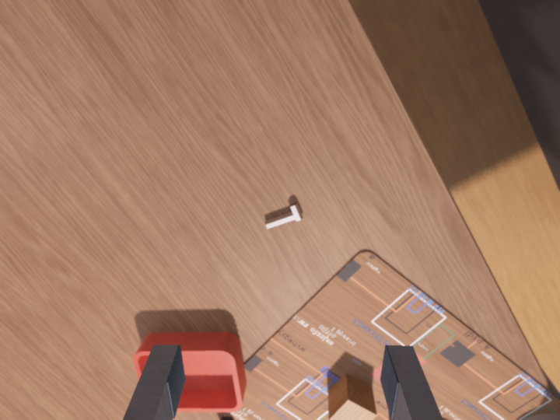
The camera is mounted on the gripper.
What's the distance to point (105, 254) from the camera position? -> 41.5cm.
If I'm looking through this camera, how far away is the tray located at (204, 371)? -> 45.7cm.
For this image, determine the depth of point (458, 288). -> 39.1cm.
Which of point (84, 40) and the cube located at (351, 400) is at the front, depth-wise? -> Point (84, 40).
Report the depth value at the hex key located at (286, 217). -> 37.1cm.
How far is point (316, 34) from me, looking through this camera? -> 31.6cm.
Quick sanity check: point (116, 141) more than 80cm out from the camera? (Y/N) -> N.
